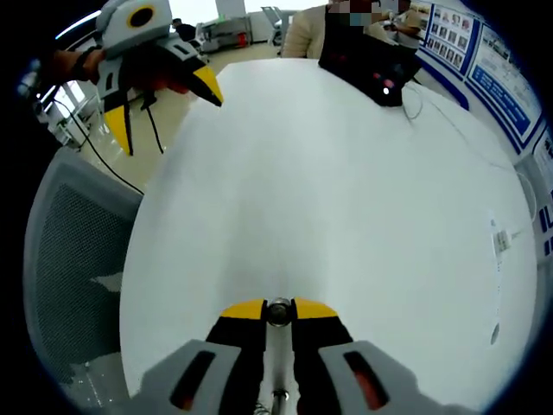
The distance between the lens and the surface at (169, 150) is 23.5 centimeters.
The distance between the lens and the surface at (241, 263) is 16.4 centimeters.
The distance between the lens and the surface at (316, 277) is 15.5 centimeters.
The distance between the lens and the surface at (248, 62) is 37.7 centimeters.
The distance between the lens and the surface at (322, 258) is 16.2 centimeters.
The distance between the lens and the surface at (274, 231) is 17.5 centimeters.
